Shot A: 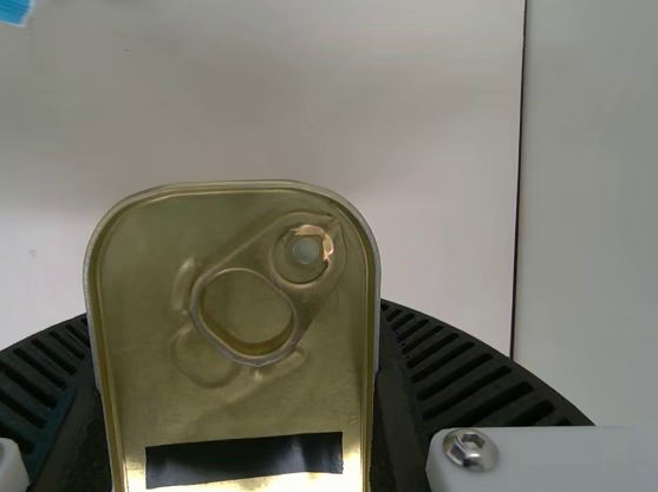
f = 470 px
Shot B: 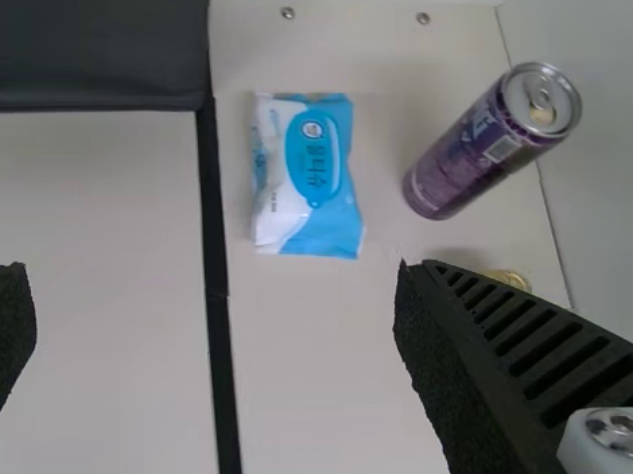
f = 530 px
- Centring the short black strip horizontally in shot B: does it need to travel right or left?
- right
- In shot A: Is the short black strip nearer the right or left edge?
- left
